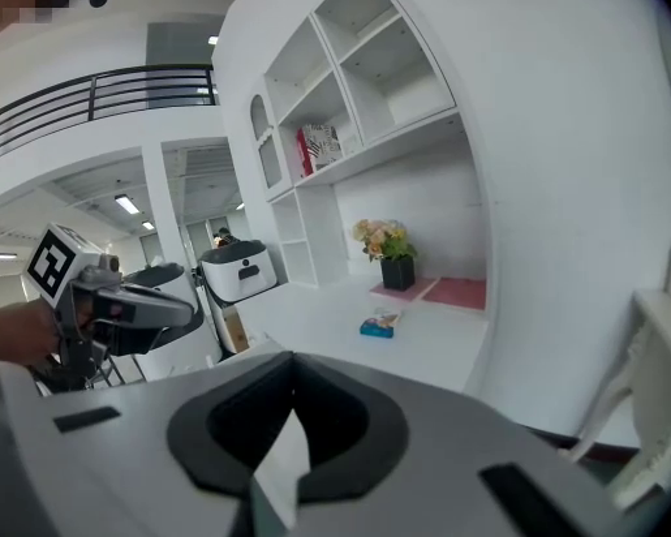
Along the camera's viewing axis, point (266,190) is 102.2 cm out.
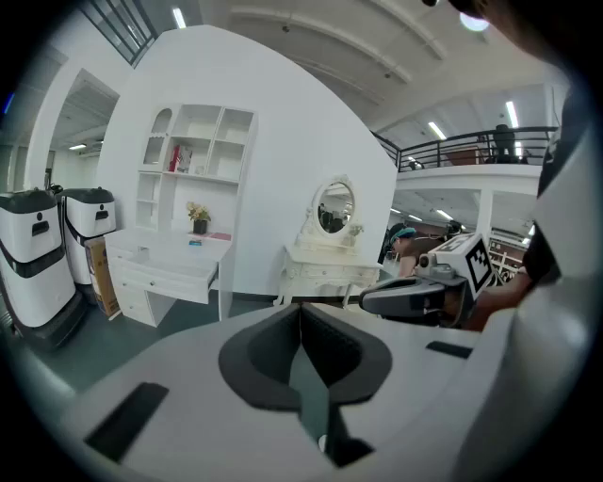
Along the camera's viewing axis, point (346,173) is 152.4 cm out.
